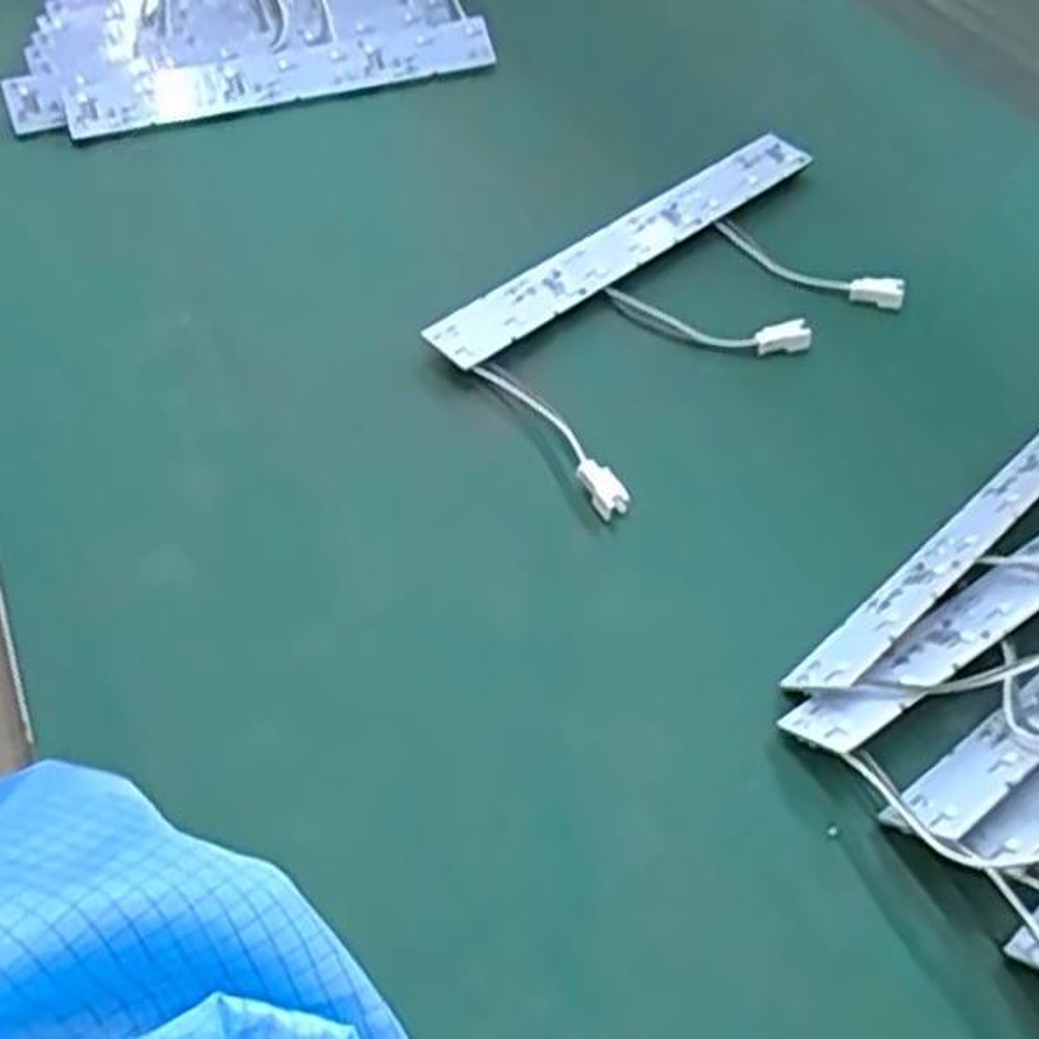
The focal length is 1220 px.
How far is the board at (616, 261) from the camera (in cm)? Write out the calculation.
Opposite edges: (497, 390), (810, 157)
Physical size ≈ 14.6 cm
Apparent size = √((810 - 497)² + (390 - 157)²) = 390 px
Depth = focal length · physical size / apparent size = 1220 · 14.6 / 390 = 45.7 cm
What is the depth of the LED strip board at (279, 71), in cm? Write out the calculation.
Opposite edges: (66, 113), (492, 40)
Physical size ≈ 19.6 cm
Apparent size = √((492 - 66)² + (113 - 40)²) = 432 px
Depth = focal length · physical size / apparent size = 1220 · 19.6 / 432 = 55.4 cm
